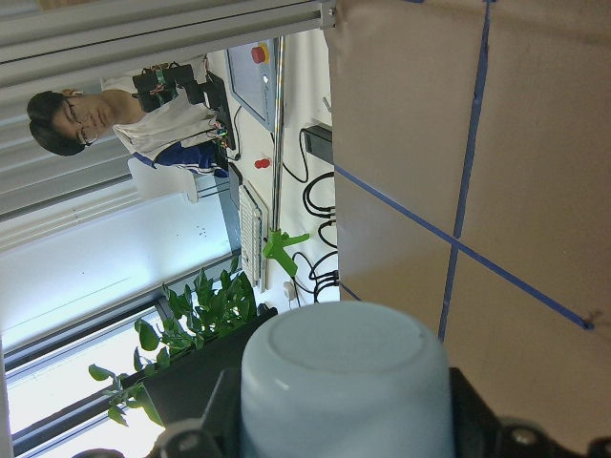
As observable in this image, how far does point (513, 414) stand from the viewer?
54.1 centimetres

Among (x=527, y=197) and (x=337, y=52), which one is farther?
(x=337, y=52)

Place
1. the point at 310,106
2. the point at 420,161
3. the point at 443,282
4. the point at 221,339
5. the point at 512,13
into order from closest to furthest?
the point at 512,13 < the point at 420,161 < the point at 443,282 < the point at 310,106 < the point at 221,339

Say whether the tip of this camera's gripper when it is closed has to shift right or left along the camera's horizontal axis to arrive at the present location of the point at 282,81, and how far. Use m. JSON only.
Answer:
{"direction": "left", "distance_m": 0.057}

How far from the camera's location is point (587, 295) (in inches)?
15.39

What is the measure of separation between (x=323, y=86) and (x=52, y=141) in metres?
0.878

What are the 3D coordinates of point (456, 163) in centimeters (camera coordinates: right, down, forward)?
(15.6, -6.8, 46.4)

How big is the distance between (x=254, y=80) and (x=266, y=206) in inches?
14.61

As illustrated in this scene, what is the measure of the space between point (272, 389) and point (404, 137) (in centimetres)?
45.1

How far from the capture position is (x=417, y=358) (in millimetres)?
116

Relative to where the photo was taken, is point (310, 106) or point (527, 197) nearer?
point (527, 197)

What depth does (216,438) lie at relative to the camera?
0.112 m

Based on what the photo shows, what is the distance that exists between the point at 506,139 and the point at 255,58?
540 millimetres

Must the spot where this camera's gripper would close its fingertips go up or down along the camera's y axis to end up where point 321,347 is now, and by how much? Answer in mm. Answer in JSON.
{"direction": "up", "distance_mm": 25}

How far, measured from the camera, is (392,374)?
0.358ft

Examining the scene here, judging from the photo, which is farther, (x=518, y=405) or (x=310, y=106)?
(x=310, y=106)

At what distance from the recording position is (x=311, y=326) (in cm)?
13.4

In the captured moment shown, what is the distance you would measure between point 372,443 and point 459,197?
0.412 m

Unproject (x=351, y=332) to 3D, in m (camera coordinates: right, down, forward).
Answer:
(0.013, 0.030, 0.130)

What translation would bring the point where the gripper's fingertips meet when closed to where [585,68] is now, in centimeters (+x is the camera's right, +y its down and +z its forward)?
(19.1, -17.5, 16.1)

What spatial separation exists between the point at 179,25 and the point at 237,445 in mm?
414

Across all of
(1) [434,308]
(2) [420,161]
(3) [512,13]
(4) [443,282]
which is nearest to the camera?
(3) [512,13]

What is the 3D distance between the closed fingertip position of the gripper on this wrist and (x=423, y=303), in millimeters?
479

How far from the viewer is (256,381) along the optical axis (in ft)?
0.374

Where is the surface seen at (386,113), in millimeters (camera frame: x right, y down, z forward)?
(93, -138, 528)

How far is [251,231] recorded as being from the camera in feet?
4.244

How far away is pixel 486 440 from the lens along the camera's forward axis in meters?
0.112
